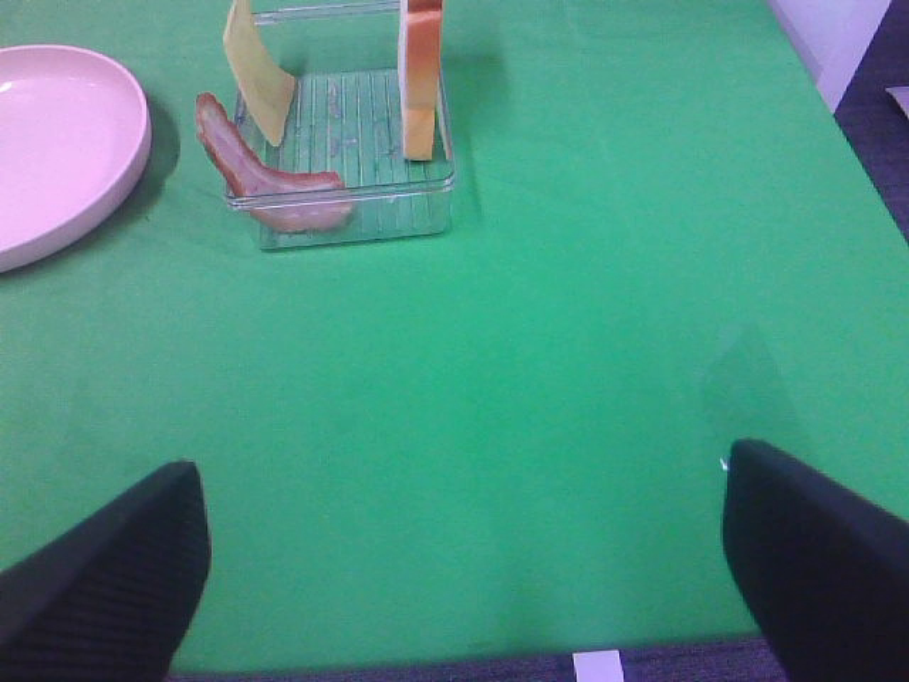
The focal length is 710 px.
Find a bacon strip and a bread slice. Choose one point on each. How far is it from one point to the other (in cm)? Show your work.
Bacon strip: at (247, 176), depth ~ 41.8 cm
Bread slice: at (423, 81), depth ~ 43.0 cm
Gap in the image plane ~ 11.9 cm
Depth gap = 43.0 - 41.8 = 1.2 cm
Total distance = sqrt(gap in the image plane**2 + depth gap**2) = sqrt(11.9**2 + 1.2**2) = 12.0 cm
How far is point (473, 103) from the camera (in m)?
0.517
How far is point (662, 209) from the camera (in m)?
0.450
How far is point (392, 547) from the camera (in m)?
0.331
